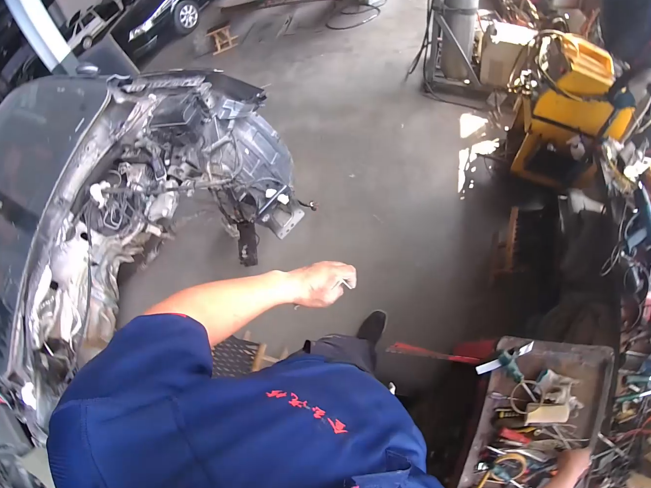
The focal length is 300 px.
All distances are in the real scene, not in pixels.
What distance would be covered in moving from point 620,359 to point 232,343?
60.11 inches

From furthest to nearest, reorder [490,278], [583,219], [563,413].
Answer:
[490,278]
[583,219]
[563,413]

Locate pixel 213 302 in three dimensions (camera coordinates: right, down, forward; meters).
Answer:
(-0.162, 0.083, 0.407)

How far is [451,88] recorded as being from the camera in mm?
1877

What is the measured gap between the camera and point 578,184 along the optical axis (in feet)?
3.98

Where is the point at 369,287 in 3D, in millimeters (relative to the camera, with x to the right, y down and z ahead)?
(229, 231, 1571)

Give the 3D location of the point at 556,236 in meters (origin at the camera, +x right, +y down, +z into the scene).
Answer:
(1.109, -0.030, 1.142)

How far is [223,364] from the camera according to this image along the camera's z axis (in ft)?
4.01

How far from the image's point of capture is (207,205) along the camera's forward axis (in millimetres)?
1433

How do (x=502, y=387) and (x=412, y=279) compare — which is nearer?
(x=502, y=387)

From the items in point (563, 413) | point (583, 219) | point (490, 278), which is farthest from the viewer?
point (490, 278)

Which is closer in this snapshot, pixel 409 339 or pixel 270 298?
pixel 270 298

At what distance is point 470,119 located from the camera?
1.73m

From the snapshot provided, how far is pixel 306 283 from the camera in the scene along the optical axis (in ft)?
1.72

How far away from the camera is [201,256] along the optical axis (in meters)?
1.62

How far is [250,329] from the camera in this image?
1622 millimetres

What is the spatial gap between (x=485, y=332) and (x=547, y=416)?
84.1 cm

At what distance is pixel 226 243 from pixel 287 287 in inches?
49.10

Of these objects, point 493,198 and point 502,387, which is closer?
point 502,387

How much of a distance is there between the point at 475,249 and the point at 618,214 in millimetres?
783

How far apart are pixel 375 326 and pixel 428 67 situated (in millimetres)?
1785

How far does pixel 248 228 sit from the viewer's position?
1320mm

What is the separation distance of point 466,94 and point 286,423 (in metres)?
2.31
